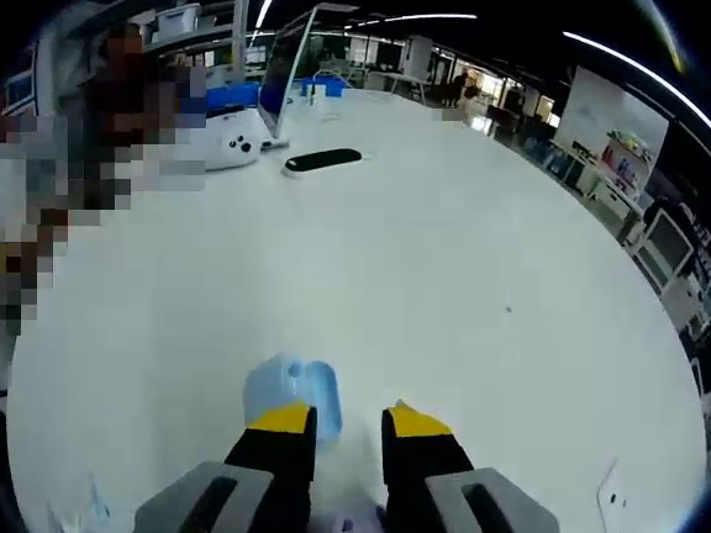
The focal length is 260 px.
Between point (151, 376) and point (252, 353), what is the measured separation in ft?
0.271

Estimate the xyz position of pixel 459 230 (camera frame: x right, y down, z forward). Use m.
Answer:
(0.122, -0.044, 0.287)

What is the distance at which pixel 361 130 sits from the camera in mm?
522

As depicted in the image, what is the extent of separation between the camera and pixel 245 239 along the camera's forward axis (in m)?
0.234

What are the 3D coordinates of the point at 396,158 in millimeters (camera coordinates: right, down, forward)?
(70, -186, 417)

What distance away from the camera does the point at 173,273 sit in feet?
0.642

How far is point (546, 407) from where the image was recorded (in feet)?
0.469

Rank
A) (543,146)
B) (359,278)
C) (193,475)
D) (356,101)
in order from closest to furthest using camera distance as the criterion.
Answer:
(193,475), (359,278), (356,101), (543,146)

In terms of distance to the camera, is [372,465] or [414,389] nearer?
[372,465]

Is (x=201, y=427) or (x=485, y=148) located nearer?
(x=201, y=427)

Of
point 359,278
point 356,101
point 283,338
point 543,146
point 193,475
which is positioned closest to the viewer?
point 193,475

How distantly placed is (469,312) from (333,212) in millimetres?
171

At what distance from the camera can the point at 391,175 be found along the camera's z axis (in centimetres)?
36.2

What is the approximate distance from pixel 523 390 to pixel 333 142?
469mm

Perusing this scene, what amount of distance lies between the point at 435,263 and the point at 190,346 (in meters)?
0.220

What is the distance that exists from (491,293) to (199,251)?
0.282m

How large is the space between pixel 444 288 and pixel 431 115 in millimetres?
860

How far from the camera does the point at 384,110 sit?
2.441 feet

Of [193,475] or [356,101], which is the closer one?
[193,475]

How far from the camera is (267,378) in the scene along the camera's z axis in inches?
5.59

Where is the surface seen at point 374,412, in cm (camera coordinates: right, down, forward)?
(1.2, 8.9, 14.1)

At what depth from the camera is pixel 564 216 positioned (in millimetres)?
399

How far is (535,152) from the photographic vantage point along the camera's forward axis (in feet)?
10.590
